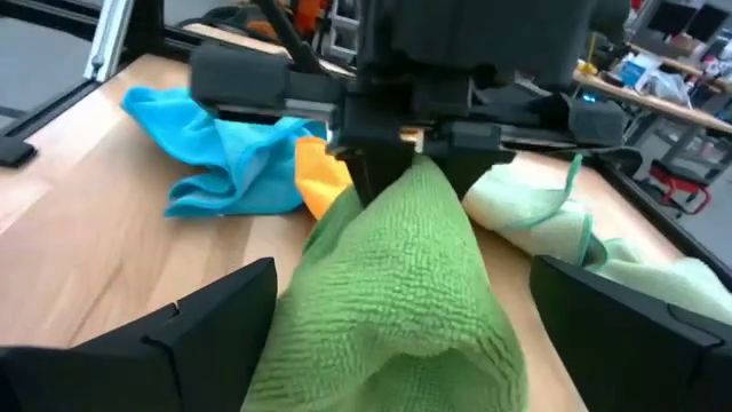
1. Along the approach direction, how far must the gripper still advance to reach the blue towel near column 245, row 150? No need to be exact.
roughly 19 cm
2. Is the blue towel near column 245, row 150 right of the gripper or left of it?
left
3. How far must the fingertips go to be at the bright green towel near column 392, row 339? No need to be exact.
roughly 3 cm
